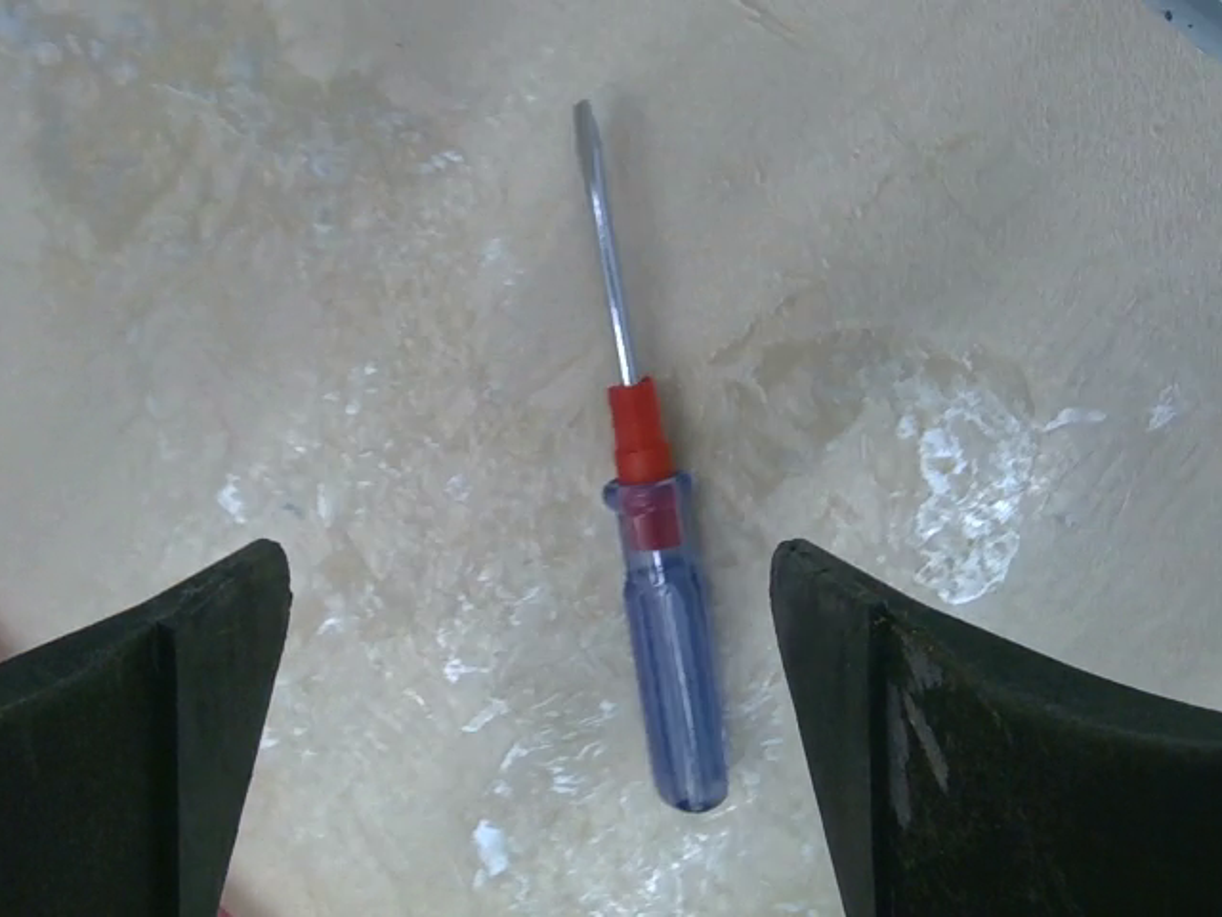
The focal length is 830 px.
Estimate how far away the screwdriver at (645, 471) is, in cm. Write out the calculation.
Real size ≈ 15.6 cm
Edge pixels: (601, 141), (691, 810)
Size in the image = √((691 - 601)² + (810 - 141)²) = 675 px
Depth = focal length × real size / size in the image = 830 × 15.6 / 675 = 19.2 cm
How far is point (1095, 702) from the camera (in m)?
0.077
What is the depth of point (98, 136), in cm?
21.3
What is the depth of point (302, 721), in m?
0.231
